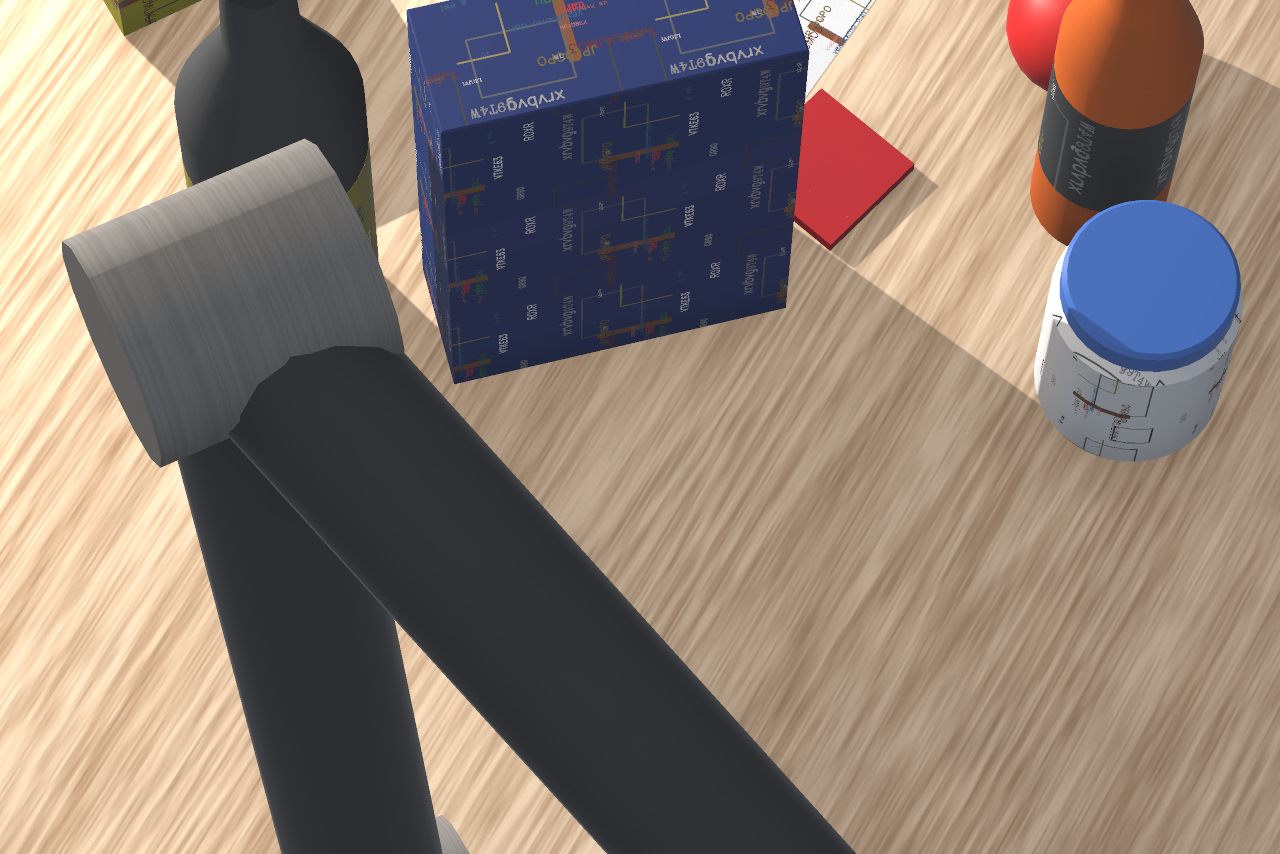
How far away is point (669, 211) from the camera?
195.3 cm

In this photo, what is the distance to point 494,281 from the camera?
1969 millimetres

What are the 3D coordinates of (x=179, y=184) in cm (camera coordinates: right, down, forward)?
(-20.2, -10.6, 208.8)

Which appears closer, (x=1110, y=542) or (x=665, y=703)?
(x=665, y=703)

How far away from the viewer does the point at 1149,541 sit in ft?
6.635

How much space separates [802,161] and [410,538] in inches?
29.12

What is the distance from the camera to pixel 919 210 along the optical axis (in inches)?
82.17

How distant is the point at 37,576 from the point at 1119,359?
1.522 feet

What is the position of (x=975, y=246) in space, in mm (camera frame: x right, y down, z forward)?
(147, -79, 2080)

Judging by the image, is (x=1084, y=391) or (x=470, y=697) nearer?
(x=470, y=697)

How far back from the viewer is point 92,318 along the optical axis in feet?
4.593

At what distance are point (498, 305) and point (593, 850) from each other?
0.231m

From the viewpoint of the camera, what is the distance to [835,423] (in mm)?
2044

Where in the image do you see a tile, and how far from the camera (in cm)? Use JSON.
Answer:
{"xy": [841, 170], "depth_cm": 208.8}

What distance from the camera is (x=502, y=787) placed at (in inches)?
77.64

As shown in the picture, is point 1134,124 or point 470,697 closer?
point 470,697

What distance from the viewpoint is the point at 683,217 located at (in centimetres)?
196.1
